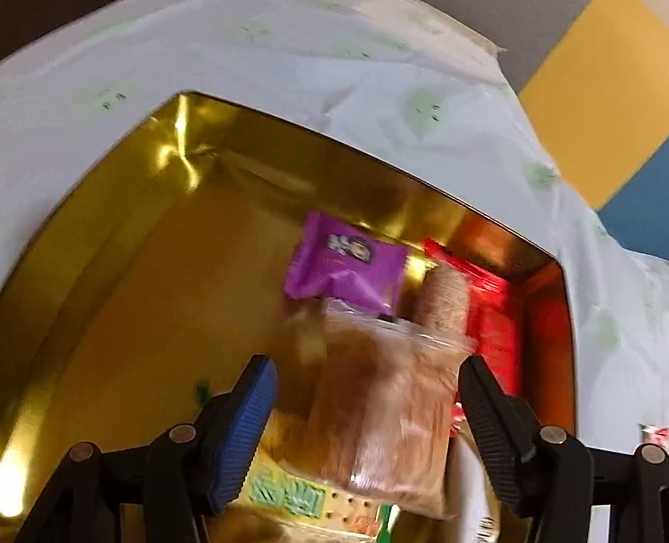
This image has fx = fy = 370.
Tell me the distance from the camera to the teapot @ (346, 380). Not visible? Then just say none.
none
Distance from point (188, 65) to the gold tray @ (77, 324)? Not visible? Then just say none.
0.235 m
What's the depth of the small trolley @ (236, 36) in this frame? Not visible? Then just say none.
none
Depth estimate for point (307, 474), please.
0.126 m
